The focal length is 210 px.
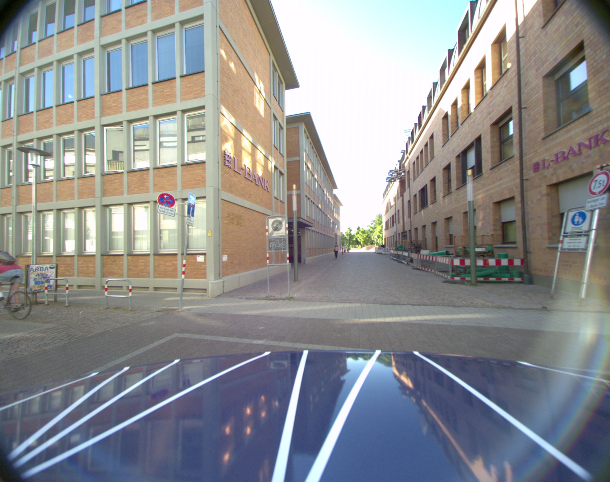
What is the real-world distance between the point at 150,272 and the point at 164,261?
0.77m

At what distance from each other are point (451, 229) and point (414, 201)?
1017 centimetres

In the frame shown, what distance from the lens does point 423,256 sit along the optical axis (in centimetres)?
1289

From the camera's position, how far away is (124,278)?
322 inches

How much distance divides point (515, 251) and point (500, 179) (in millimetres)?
3338

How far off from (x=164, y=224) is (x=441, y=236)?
18118 mm

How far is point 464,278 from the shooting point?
29.0 ft

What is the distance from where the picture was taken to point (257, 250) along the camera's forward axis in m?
10.6

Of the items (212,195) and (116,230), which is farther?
(116,230)

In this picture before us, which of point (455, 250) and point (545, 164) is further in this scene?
point (455, 250)

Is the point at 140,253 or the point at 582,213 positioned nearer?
the point at 582,213

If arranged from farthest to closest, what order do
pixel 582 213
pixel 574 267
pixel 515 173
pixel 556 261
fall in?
pixel 515 173 → pixel 556 261 → pixel 574 267 → pixel 582 213

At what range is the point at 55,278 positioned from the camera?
6983mm

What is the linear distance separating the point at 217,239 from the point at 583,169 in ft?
36.9

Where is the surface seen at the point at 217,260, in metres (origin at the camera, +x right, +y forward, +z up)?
(-3.09, 7.48, -0.59)

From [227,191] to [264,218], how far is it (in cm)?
342

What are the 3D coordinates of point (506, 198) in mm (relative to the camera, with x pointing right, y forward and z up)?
(8674, 9268, 1922)

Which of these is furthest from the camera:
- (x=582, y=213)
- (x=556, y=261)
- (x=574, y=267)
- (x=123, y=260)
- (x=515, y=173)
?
(x=515, y=173)

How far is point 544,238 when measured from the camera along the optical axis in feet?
24.4

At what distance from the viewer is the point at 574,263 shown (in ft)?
21.1

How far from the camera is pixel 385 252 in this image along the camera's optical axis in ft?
117

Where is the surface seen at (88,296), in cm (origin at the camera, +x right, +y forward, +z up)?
(-825, 813, -201)

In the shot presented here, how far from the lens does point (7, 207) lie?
9.88m
